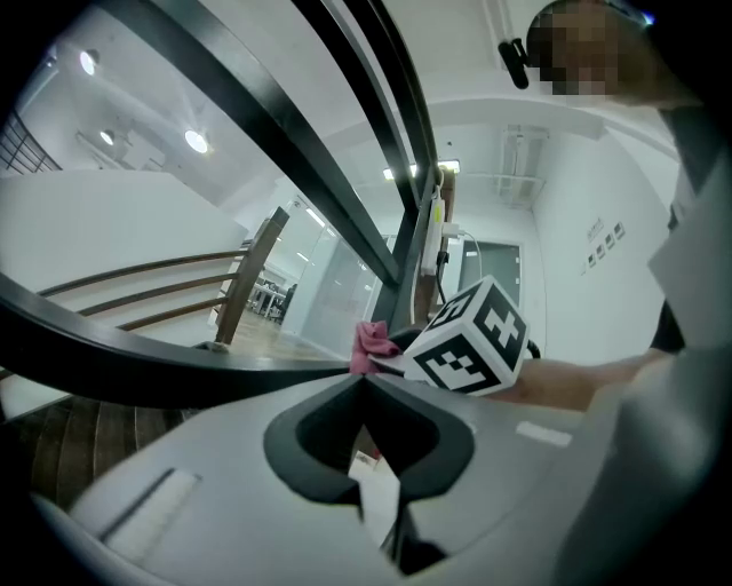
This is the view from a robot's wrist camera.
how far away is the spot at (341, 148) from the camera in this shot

approximately 1386 mm

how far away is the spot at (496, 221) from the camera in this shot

approximately 2145 mm

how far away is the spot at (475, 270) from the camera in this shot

approximately 2145 mm

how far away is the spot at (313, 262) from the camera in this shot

approximately 3066 mm

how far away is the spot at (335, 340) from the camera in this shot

approximately 2623 mm

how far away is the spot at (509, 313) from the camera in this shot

approximately 122 mm

